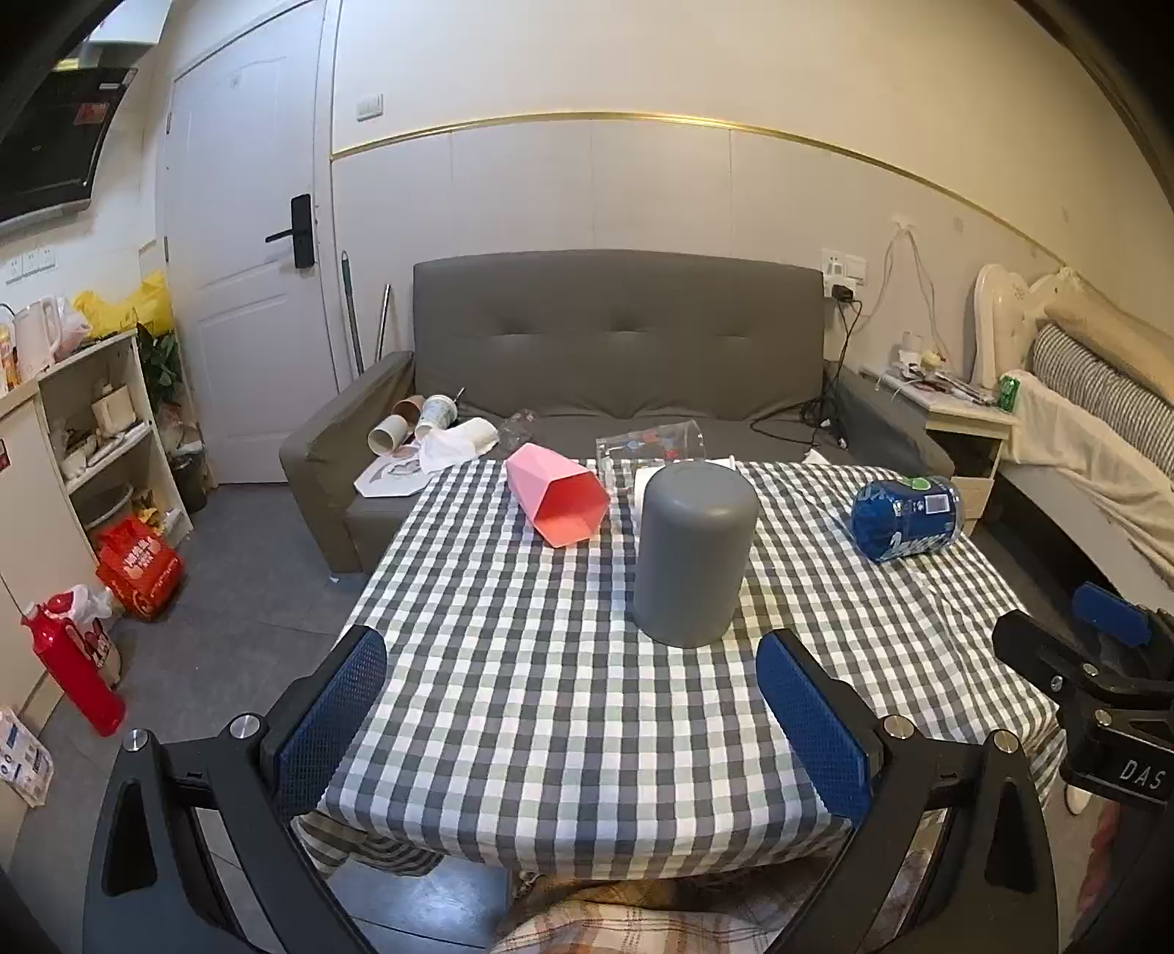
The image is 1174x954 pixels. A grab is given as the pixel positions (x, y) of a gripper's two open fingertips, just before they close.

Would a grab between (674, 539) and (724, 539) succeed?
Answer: No

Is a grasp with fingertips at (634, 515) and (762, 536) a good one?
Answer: Yes

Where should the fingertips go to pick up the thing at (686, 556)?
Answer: [[625, 517], [770, 540]]

